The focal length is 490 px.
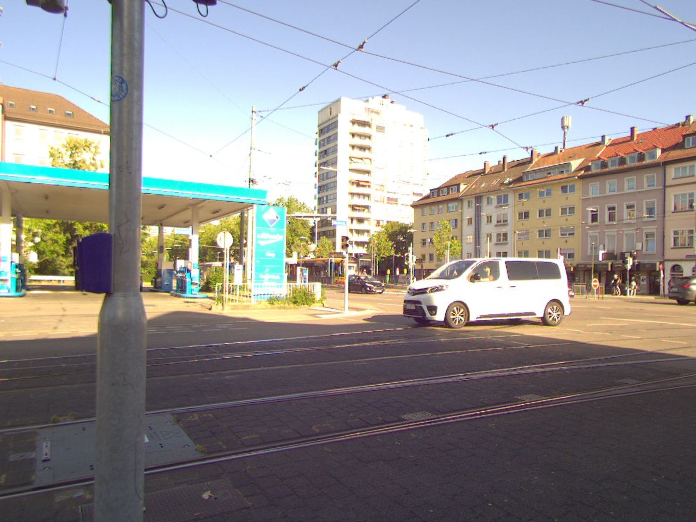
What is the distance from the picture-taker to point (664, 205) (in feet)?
182

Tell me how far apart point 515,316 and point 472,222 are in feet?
217

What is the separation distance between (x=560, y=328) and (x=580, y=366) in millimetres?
5313

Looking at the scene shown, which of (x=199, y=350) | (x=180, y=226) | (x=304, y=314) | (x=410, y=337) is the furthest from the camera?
(x=180, y=226)

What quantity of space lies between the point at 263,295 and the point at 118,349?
415 inches

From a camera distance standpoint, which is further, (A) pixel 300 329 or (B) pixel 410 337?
(A) pixel 300 329

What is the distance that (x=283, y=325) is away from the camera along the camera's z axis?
41.1 ft

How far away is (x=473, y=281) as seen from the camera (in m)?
13.2

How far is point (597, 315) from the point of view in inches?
640

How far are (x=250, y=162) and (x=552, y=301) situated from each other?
23.2m

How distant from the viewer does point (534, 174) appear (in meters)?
70.6

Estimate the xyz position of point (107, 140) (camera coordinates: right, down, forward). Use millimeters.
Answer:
(-828, -397, 1677)

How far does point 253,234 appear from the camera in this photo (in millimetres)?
19570

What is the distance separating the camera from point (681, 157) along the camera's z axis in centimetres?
5429

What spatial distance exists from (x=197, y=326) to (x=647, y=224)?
5910 cm

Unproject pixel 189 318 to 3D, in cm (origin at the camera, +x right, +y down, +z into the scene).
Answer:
(-473, 166, 1447)

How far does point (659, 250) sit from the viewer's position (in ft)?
183

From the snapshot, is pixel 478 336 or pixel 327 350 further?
pixel 478 336

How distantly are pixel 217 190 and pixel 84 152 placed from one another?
4271 centimetres

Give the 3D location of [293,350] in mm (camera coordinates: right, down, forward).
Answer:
(-924, 1452, 8247)

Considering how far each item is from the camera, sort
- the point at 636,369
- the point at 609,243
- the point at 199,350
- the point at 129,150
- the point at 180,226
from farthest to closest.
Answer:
1. the point at 609,243
2. the point at 180,226
3. the point at 199,350
4. the point at 636,369
5. the point at 129,150

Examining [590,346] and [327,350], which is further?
[590,346]

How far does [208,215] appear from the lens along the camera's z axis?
31484 millimetres
